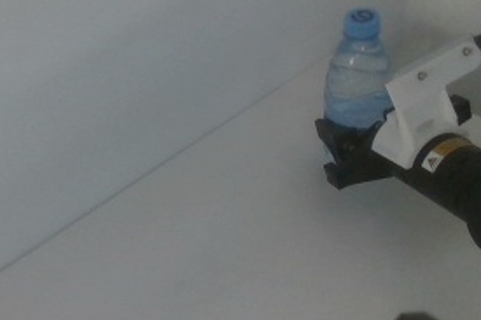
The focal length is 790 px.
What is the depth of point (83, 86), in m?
0.716
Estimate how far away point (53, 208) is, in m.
0.771
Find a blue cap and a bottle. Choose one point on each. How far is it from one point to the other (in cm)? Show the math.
Blue cap: pixel (364, 20), depth: about 70.3 cm
Bottle: pixel (355, 97), depth: about 73.4 cm
Gap across the image: about 6.5 cm
Depth gap = 73.4 - 70.3 = 3.1 cm
Distance = sqrt(gap across the image^2 + depth gap^2) = sqrt(6.5^2 + 3.1^2) = 7.2 cm
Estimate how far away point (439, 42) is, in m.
1.012
